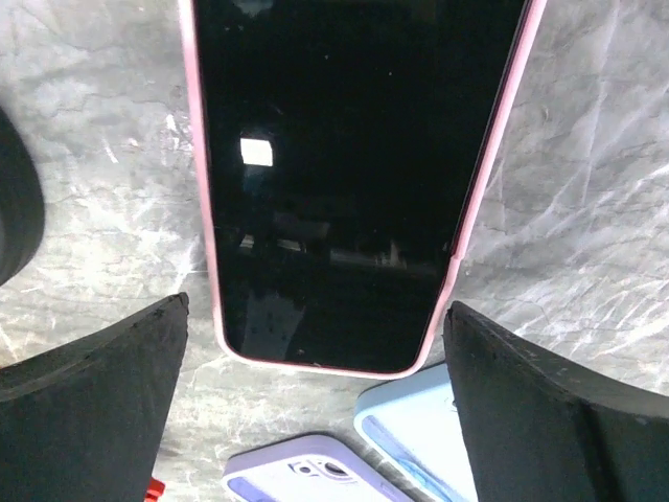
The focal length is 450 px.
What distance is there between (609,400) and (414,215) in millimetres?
70

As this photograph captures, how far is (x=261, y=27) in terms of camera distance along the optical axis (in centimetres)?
10.0

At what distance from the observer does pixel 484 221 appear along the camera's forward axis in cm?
13.7

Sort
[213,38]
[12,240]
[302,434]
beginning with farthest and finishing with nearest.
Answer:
1. [302,434]
2. [12,240]
3. [213,38]

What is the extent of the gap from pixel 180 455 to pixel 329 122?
0.21 meters

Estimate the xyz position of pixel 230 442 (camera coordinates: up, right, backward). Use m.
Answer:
(-0.099, -0.054, -0.232)

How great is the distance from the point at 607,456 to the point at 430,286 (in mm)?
85

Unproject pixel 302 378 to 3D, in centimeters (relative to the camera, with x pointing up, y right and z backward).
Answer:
(-5.4, -1.4, -19.3)

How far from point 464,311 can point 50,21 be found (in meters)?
0.13

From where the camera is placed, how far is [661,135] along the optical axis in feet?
0.39

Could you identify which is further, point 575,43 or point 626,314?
point 626,314

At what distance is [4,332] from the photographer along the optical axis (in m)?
0.19

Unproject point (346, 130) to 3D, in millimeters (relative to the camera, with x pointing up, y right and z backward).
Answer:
(30, 3, -113)

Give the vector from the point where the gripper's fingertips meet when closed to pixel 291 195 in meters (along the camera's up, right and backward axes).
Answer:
(0.034, -0.006, 0.024)

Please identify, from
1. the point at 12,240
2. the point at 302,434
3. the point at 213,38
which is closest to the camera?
the point at 213,38

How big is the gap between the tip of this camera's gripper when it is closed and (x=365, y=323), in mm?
18

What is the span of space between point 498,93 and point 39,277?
0.549 ft

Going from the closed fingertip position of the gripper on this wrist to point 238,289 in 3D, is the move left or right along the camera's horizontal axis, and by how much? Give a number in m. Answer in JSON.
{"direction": "left", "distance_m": 0.025}

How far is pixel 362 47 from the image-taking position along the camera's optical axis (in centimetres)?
10.1

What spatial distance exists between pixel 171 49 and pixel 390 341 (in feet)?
0.37

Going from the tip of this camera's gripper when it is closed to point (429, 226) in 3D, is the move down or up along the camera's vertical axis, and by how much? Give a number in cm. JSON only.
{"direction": "up", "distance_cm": 2.5}

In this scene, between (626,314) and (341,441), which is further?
(341,441)

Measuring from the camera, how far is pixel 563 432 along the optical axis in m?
0.07

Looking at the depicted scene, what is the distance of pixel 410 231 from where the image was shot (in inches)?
5.15

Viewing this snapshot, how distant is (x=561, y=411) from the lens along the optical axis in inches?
2.86

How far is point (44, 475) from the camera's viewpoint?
0.08 m

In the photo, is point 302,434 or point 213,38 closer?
point 213,38
